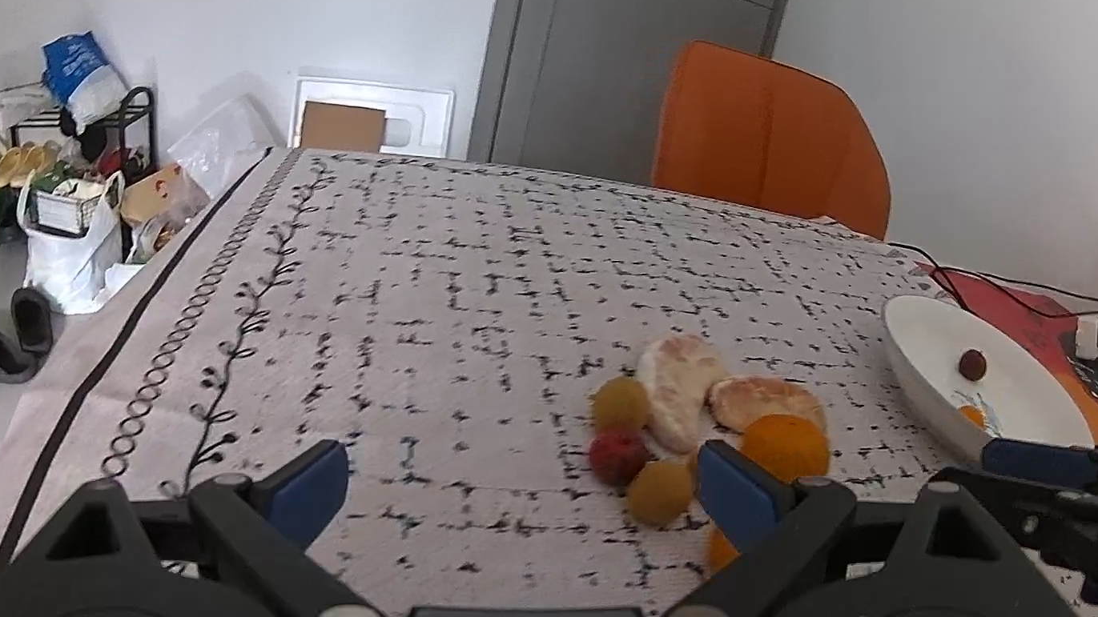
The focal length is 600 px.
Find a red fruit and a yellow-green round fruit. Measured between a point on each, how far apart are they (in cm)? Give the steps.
Red fruit: pixel (617, 456), depth ≈ 23.9 cm
Yellow-green round fruit: pixel (661, 492), depth ≈ 22.2 cm
Difference across the image ≈ 1.9 cm
Depth difference = 23.9 - 22.2 = 1.7 cm
Total distance = √(difference across the image² + depth difference²) = √(1.9² + 1.7²) = 2.5 cm
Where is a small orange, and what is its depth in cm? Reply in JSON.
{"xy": [786, 445], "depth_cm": 24.0}
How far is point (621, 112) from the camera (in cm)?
174.8
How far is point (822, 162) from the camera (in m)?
0.887
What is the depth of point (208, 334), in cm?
26.6
